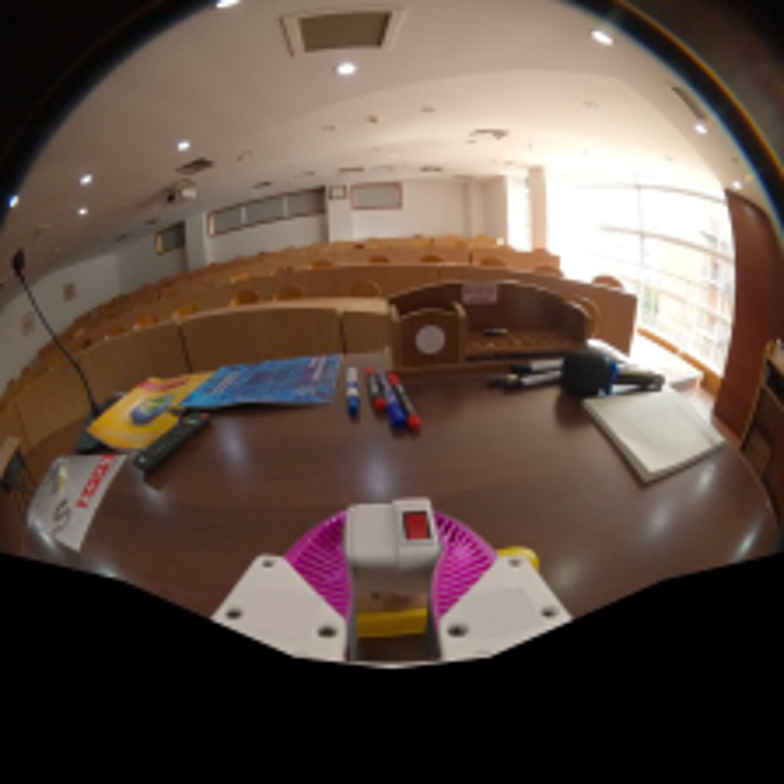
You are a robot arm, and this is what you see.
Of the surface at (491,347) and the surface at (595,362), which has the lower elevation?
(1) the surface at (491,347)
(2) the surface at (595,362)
(1)
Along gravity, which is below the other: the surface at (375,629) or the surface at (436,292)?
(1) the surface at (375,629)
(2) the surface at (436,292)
(1)
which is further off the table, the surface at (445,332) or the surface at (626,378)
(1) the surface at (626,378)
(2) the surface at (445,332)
(2)
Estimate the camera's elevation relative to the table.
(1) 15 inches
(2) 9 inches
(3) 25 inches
(2)
